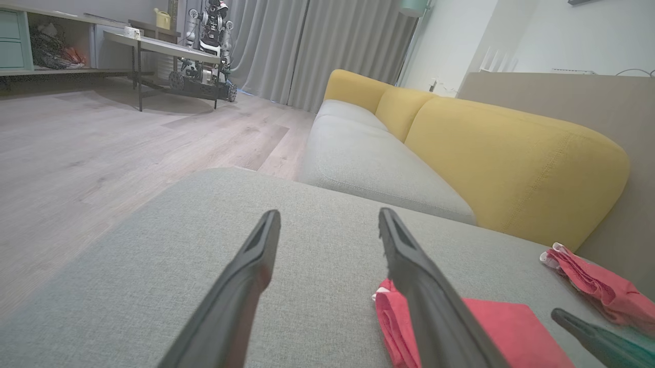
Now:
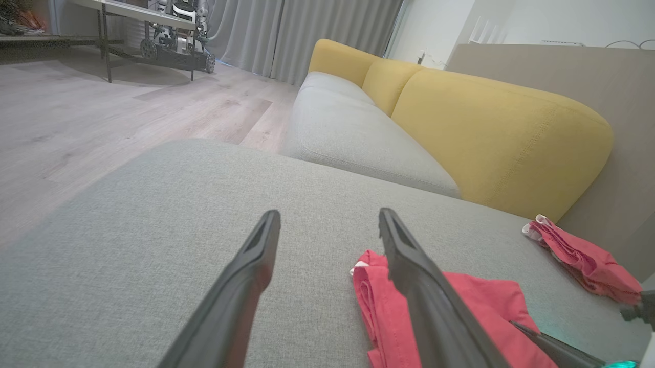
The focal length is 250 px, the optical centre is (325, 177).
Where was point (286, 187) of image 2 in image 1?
[308, 215]
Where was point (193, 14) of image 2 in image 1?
[218, 49]
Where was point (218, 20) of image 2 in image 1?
[240, 53]
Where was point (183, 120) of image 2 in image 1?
[207, 146]
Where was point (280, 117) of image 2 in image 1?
[297, 143]
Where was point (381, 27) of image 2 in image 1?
[393, 57]
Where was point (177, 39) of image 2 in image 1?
[202, 71]
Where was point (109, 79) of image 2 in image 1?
[140, 108]
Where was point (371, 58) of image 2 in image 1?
[383, 86]
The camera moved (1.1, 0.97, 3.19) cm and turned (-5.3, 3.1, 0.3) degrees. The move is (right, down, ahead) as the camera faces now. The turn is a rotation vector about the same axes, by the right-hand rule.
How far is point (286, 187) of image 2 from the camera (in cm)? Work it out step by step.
In image 1: (308, 215)
Lens distortion: small
Corrected for the turn = (308, 215) rotated by (5.3, -3.1, -0.3) degrees = (295, 192)
Disparity in x = 295 - 286 = 9 px, too small to triangulate
Depth ~ 39.2 cm
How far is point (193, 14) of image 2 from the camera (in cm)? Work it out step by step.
In image 1: (218, 49)
Lens distortion: small
Corrected for the turn = (218, 49) rotated by (5.3, -3.1, -0.3) degrees = (194, 15)
Disparity in x = 194 - 193 = 1 px, too small to triangulate
Depth ~ 233.0 cm
